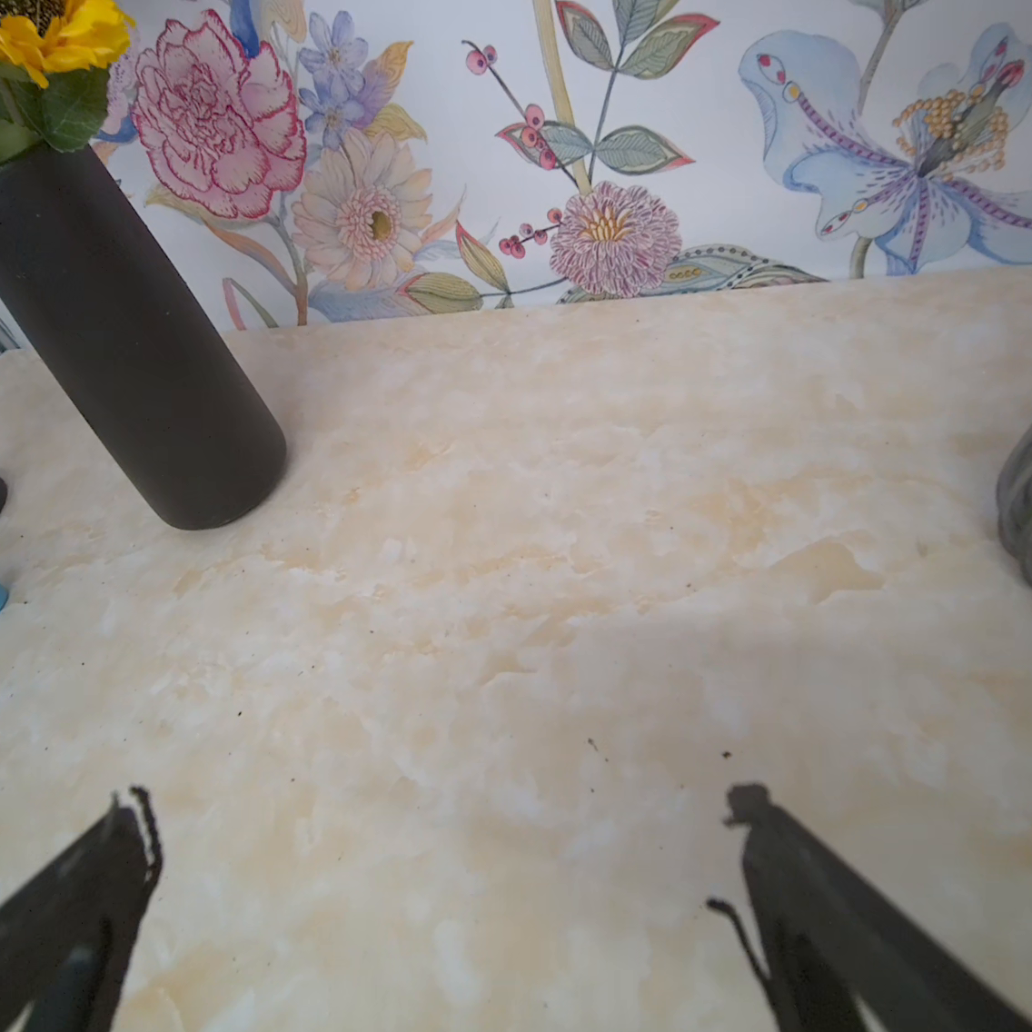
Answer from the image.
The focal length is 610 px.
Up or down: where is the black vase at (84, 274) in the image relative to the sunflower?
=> Down
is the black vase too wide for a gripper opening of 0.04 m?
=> Yep
